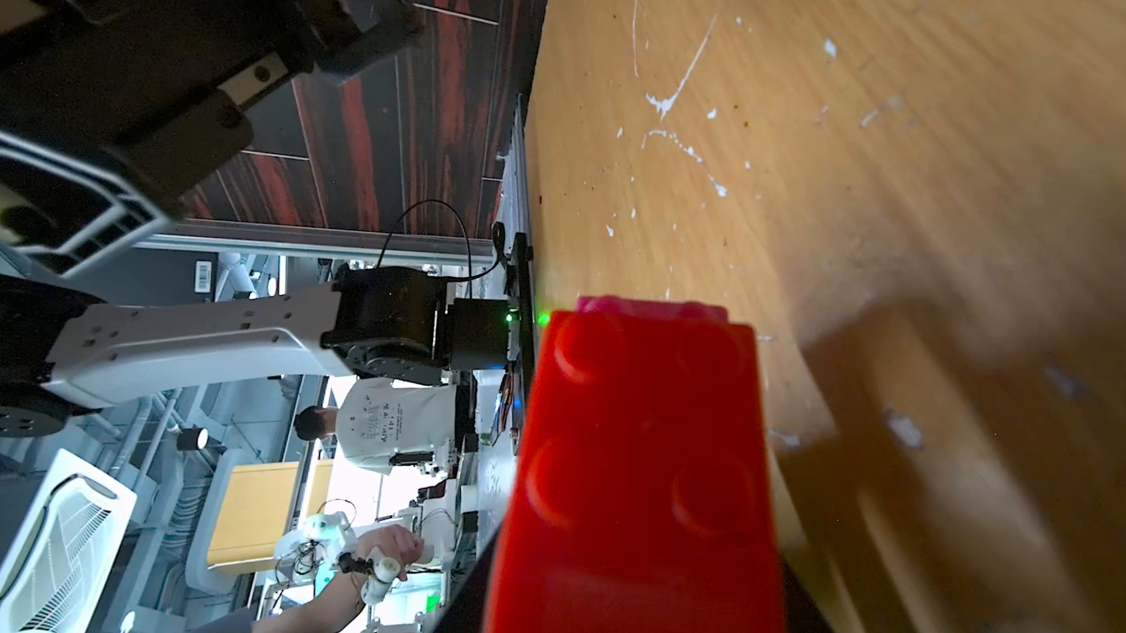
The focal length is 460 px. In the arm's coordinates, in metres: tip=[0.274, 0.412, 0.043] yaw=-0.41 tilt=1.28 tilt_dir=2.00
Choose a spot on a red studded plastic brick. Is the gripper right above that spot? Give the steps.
Red studded plastic brick: at (684, 592)
Where the gripper would land: (759, 505)
Gap right in the image ≈ 0.041 m (as if seen from straight overhead; perspective puts the point's pixel left of the landing spot)
Gap up in the image ≈ 0.004 m
Image right, in the arm's axes = (cos(yaw), sin(yaw)) = (cos(-0.41), sin(-0.41)) = (0.917, -0.399)
Image up, in the arm's axes = (-sin(yaw), cos(yaw)) = (0.399, 0.917)
Move = gap right · image right + gap up · image up = 0.041 · (0.917, -0.399) + 0.004 · (0.399, 0.917) = (0.039, -0.013) m
Target = tip + move = (0.274, 0.412) + (0.039, -0.013) = (0.313, 0.399) m
Distance to move = √(0.039² + (-0.013)²) = 0.041 m
Lined up (within 0.02 m)? 0.041 ≥ 0.02, so no
